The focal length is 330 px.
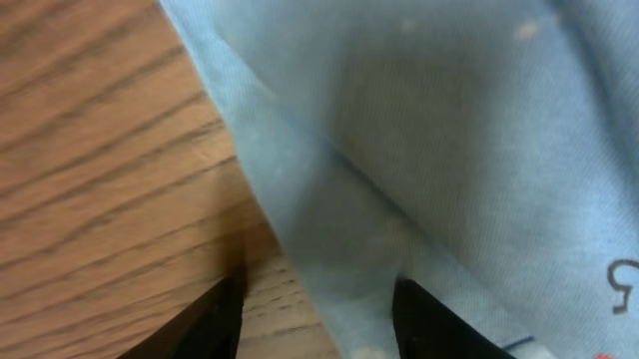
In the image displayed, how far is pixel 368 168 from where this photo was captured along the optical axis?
86 millimetres

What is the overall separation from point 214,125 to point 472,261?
8.1 centimetres

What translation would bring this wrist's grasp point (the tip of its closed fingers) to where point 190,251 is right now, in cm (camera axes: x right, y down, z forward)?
(-3.8, -1.3, 0.2)

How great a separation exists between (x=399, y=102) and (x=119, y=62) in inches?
2.85

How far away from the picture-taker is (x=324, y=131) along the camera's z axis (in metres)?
0.09

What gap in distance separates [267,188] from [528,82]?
0.07m

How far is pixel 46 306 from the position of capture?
105 millimetres

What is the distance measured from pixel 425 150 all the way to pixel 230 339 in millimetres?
72

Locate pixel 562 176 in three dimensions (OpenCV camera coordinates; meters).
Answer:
(0.064, -0.001, 0.083)

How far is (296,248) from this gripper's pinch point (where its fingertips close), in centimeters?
1.5

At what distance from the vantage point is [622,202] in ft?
0.28

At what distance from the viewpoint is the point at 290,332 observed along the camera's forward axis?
0.10m

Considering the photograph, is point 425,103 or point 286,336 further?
point 286,336

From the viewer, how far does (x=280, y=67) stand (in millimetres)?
80

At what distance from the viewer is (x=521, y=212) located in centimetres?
8.6

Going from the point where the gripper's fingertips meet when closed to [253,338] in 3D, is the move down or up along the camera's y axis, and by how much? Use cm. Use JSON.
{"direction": "down", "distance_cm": 1.7}

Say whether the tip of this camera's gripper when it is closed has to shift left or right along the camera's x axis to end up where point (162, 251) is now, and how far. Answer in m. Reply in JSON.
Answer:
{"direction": "left", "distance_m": 0.046}

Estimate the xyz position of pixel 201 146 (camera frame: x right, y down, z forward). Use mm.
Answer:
(-31, -9, 88)

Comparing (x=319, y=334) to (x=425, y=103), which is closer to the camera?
(x=425, y=103)

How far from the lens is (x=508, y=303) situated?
0.314 feet

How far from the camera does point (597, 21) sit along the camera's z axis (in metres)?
0.07

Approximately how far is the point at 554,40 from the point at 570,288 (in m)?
0.07

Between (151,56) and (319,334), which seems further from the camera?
(319,334)

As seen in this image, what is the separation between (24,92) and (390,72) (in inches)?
3.80

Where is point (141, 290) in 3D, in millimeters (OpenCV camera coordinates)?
(-55, 36, 102)
